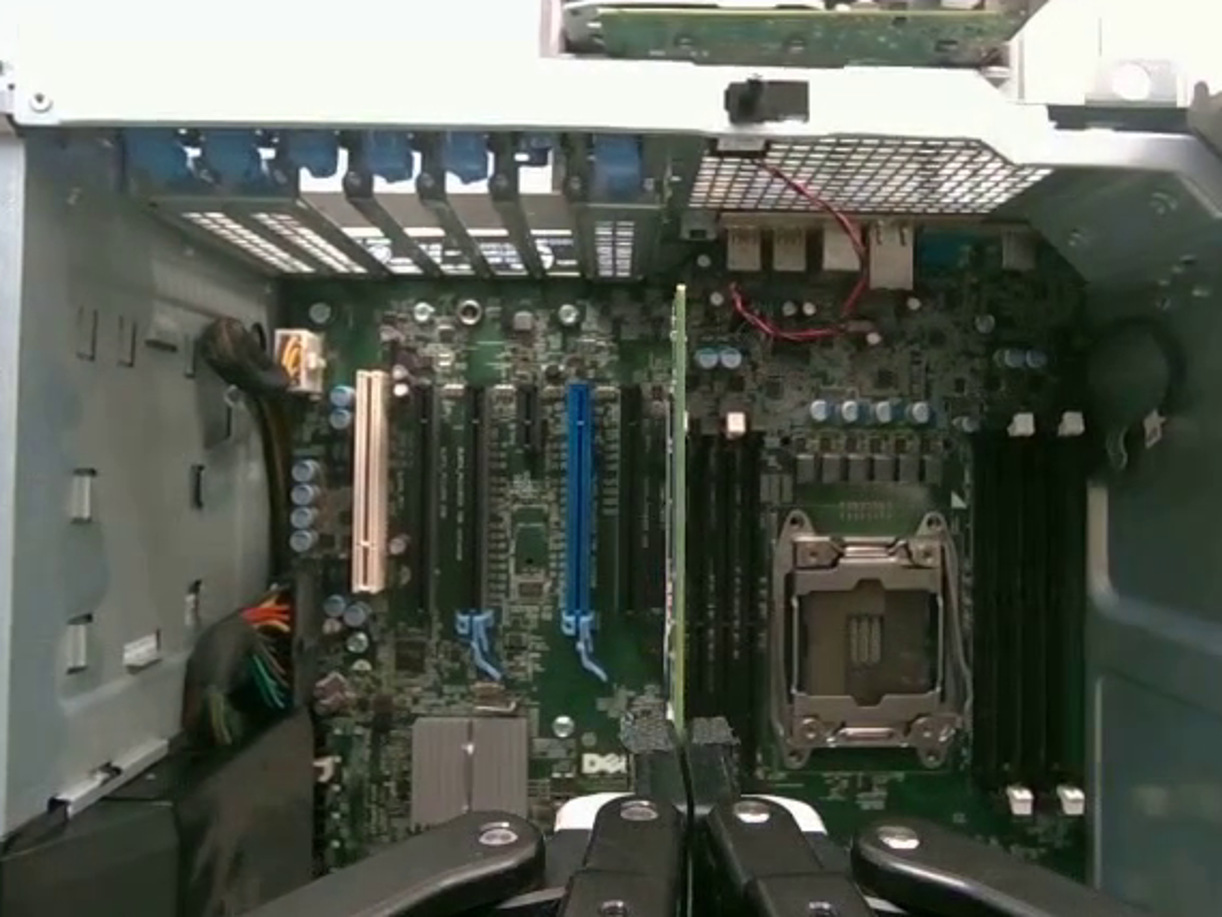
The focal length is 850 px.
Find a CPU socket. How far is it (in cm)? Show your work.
Pixel: (860, 602)
Opposite edges: (866, 537), (866, 746)
Apparent span = 746 - 537 = 209 px
Actual span: about 8.3 cm
Distance = focal length * actual span / apparent span = 850 * 8.3 / 209 = 33.8 cm
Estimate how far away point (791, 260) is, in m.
0.332
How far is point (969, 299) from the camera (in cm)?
35.0
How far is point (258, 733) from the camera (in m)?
0.278
